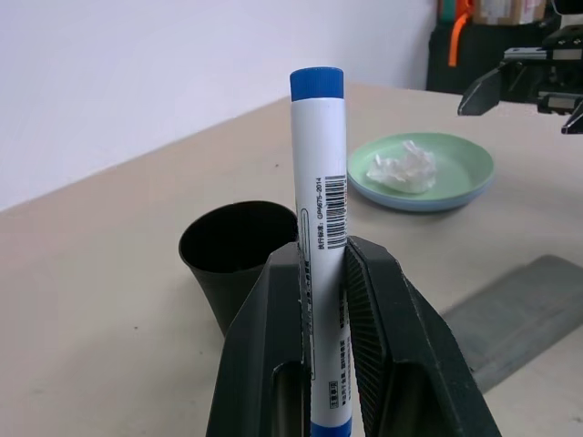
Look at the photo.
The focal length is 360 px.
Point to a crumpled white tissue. (403,167)
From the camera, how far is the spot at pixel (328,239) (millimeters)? roughly 90 mm
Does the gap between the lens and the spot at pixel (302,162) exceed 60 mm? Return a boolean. true
